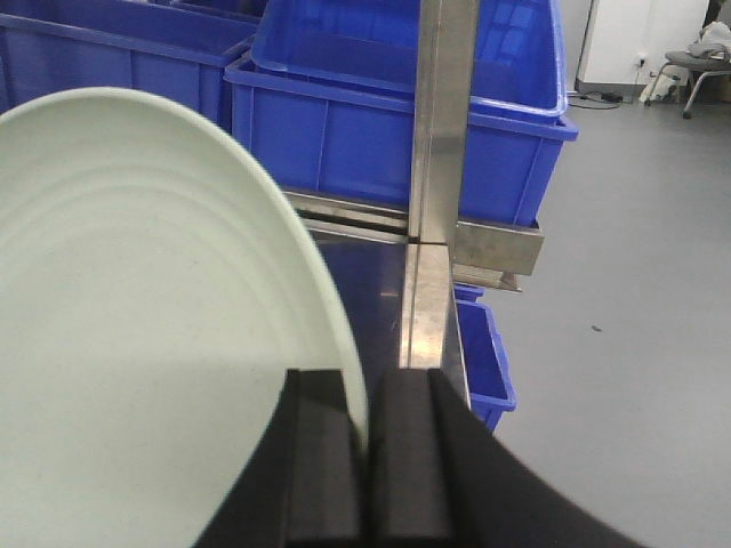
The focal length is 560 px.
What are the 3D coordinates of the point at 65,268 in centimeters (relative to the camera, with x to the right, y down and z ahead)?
(-9.7, 0.4, 18.5)

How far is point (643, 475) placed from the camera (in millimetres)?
1373

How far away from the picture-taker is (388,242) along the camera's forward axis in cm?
77.1

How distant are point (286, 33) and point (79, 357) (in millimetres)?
787

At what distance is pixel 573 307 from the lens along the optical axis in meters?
2.007

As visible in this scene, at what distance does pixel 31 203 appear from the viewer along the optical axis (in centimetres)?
18.3

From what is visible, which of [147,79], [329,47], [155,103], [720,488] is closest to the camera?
[155,103]

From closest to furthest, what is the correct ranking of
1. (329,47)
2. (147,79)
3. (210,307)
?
(210,307)
(147,79)
(329,47)

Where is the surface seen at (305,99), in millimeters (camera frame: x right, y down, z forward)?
(-79, -207, 752)

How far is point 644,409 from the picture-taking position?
1565 millimetres

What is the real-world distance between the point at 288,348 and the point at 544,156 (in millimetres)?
677

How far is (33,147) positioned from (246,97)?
0.610 meters

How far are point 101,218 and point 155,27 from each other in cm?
99.7

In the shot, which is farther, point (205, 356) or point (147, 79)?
point (147, 79)

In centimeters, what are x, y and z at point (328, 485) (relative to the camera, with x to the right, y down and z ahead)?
(-0.5, 3.4, 8.3)

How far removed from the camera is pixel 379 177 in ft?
2.609

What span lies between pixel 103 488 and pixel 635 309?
2084mm

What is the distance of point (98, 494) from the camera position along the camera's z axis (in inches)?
6.85

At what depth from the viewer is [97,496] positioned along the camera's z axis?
0.174 m

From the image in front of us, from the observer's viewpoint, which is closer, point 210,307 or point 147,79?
point 210,307

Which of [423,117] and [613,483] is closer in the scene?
[423,117]

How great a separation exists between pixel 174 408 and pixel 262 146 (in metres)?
0.651

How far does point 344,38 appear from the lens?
0.997 m
